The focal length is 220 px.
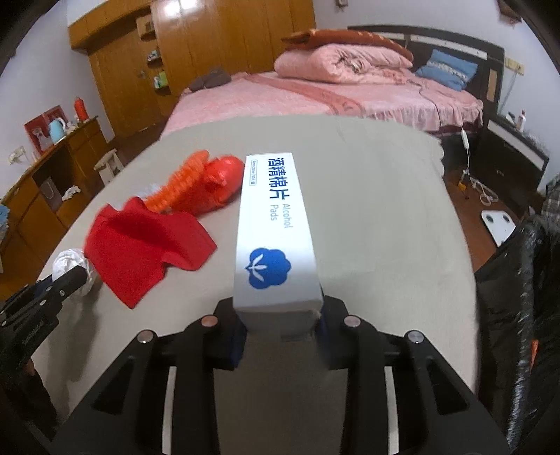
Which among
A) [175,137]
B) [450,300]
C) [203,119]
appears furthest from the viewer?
[203,119]

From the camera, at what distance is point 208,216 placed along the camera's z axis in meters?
0.208

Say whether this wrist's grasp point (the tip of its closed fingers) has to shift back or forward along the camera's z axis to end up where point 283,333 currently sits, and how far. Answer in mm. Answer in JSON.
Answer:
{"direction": "back", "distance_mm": 47}

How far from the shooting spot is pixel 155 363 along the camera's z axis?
5.5 centimetres

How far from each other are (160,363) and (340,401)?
0.318 feet

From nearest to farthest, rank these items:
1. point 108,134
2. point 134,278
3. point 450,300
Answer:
point 450,300 < point 134,278 < point 108,134

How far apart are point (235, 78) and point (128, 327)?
1.986 meters

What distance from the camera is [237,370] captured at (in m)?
0.110

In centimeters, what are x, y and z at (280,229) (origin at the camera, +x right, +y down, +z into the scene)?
(0.0, 0.0, 8.8)

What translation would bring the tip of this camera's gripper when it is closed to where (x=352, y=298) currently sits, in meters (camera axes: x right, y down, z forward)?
(0.047, 0.010, 0.005)

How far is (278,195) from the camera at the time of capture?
0.102 metres

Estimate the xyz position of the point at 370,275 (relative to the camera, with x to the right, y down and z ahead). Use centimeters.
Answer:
(6.5, 3.3, 14.3)

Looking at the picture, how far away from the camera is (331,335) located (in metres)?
0.070

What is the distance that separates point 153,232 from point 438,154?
41.3 centimetres

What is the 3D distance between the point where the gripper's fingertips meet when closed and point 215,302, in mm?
53

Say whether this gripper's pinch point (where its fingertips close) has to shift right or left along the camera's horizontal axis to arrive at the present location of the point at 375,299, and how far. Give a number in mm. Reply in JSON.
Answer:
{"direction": "right", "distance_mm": 63}

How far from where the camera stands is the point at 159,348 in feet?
0.204

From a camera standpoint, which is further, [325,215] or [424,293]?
[325,215]

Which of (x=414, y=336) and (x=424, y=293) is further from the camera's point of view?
(x=424, y=293)

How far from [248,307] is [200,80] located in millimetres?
2055

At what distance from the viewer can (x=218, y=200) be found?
202mm

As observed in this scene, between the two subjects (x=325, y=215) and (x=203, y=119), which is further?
(x=203, y=119)

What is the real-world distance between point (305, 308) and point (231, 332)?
0.098 feet

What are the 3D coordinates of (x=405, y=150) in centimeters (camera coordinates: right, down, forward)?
(18.0, -11.5, 25.7)

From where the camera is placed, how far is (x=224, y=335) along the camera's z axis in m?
0.071

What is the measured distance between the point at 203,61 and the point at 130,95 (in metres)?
1.385

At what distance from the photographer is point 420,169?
0.227 m
